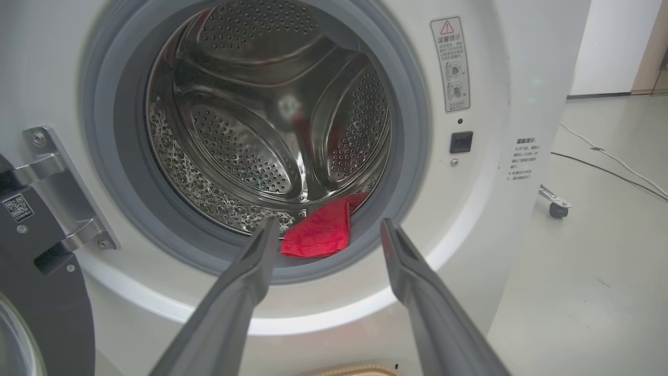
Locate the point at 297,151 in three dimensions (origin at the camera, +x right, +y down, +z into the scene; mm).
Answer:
(-90, -123, 625)

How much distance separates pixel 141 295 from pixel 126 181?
0.143 metres

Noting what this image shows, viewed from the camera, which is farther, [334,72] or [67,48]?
[334,72]

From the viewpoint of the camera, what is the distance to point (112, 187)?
0.252m

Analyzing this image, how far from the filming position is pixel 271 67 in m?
0.514

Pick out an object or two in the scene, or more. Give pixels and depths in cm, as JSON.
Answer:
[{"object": "clothes", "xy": [319, 235], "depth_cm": 31.6}]

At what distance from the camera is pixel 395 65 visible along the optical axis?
8.71 inches

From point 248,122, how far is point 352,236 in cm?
41.5

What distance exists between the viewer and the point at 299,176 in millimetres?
659

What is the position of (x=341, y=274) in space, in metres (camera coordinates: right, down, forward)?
(0.010, 0.093, 0.324)

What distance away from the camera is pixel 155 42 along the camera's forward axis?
0.750 ft

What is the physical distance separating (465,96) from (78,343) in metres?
0.441

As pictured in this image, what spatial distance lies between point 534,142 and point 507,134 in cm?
2.5

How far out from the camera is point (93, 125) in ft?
0.737

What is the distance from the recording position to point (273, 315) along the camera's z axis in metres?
0.343

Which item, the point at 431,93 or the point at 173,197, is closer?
the point at 431,93

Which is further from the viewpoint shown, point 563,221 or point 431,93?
point 563,221

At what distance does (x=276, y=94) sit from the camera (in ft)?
1.786
